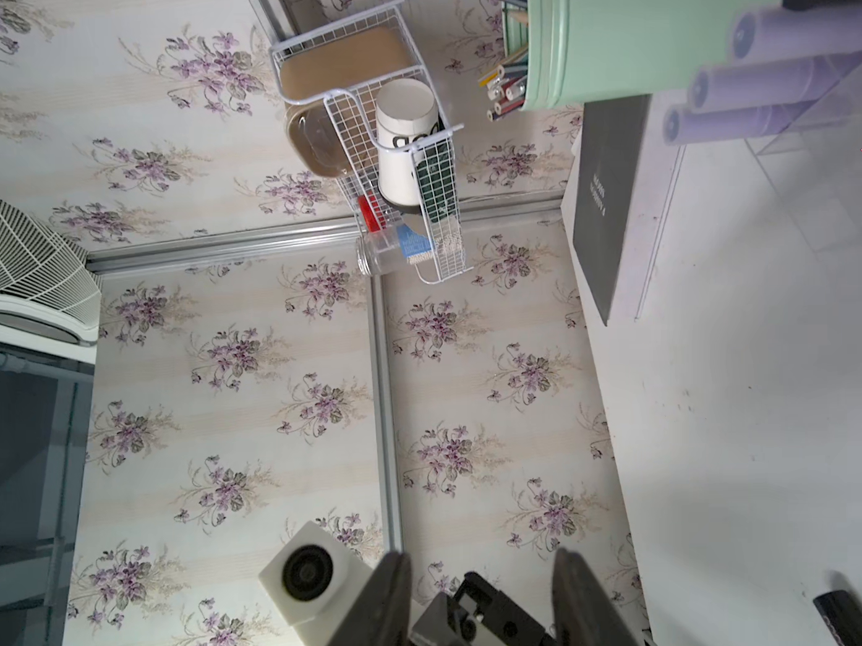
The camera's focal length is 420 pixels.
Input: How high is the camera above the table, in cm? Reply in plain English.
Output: It's 21.4 centimeters up.
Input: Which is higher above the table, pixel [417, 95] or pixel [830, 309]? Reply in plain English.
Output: Pixel [417, 95] is higher.
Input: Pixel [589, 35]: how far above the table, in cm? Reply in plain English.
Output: It's 12.2 centimeters up.
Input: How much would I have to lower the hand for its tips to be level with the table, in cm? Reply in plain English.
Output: The tips are 21.9 centimeters up.
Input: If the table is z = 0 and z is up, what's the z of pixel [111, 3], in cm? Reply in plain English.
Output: Its height is 55.2 centimeters.
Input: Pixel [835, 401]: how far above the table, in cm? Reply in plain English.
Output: It's 0.0 centimeters up.
